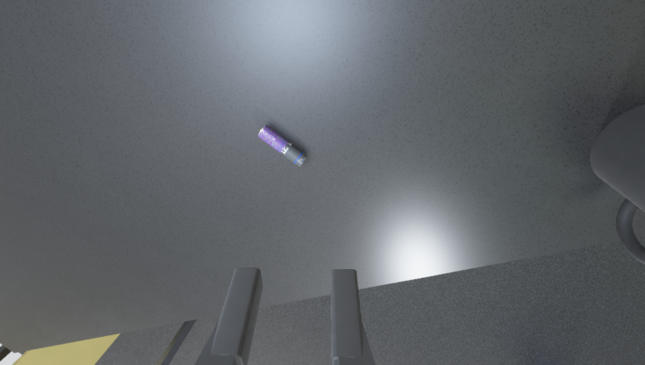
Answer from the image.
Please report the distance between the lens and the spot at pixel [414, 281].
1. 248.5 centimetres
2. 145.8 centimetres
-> 2.
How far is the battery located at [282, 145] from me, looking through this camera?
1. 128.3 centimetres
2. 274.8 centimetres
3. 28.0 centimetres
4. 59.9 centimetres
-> 3.
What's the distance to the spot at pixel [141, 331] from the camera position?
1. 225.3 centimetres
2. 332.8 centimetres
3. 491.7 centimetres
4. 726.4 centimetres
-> 1.
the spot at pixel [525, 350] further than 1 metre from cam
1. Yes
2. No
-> 1.
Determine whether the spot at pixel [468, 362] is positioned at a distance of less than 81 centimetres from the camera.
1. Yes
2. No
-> 2.
